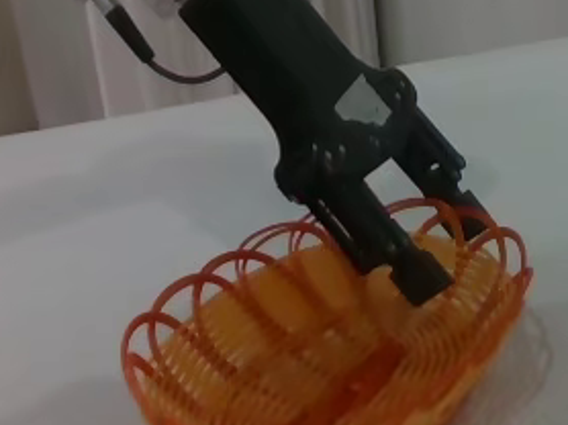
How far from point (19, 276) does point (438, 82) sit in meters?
0.32

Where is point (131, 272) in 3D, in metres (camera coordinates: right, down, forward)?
(-0.071, 0.029, 0.592)

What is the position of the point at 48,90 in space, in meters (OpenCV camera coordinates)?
(-0.372, -0.192, 2.065)

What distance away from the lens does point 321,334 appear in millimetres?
490

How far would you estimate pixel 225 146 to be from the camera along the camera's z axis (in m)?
0.73

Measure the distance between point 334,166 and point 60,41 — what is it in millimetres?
1660

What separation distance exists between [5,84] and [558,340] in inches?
64.93

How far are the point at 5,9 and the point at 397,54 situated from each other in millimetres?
614

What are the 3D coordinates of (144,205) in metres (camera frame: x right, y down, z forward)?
(-0.072, -0.003, 0.663)

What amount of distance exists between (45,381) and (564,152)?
31.5cm

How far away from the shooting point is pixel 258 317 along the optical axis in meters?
0.49

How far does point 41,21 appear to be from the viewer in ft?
6.61

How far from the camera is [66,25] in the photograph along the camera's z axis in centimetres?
201.7

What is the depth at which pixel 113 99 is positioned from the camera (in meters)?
2.00

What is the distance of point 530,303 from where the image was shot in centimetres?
52.5

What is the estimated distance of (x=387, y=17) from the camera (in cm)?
208.1

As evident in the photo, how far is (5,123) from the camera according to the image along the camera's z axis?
6.748 feet

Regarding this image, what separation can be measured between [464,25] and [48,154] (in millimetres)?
1105
